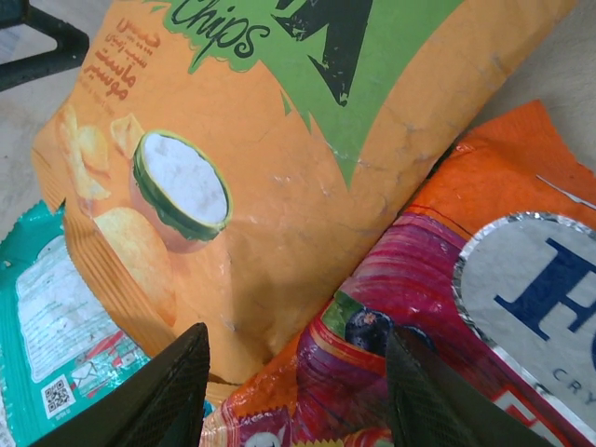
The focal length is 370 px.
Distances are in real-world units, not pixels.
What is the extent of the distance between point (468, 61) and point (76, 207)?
0.145m

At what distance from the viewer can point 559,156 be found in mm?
90

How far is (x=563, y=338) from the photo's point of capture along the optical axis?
7.4cm

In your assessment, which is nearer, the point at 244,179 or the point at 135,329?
the point at 244,179

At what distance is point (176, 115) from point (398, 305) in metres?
0.084

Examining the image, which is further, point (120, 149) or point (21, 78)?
point (21, 78)

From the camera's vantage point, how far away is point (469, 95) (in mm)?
94

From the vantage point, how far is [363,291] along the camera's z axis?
0.096 metres

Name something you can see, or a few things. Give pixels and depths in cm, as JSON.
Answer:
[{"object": "Krax packet", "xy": [279, 149], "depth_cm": 10.0}, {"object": "teal-green packet", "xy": [51, 349], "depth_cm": 15.1}]

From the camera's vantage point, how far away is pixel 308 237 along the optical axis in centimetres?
10.0

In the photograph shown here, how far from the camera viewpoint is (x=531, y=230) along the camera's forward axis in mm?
83

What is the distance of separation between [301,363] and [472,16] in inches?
3.91

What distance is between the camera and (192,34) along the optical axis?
113 mm

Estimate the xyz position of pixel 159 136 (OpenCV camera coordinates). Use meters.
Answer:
(-0.042, -0.026, 0.113)

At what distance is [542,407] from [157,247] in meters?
0.109

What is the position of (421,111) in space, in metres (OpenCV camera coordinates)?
(0.032, -0.028, 0.093)

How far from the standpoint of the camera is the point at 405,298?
9.1cm

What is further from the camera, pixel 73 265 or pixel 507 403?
pixel 73 265
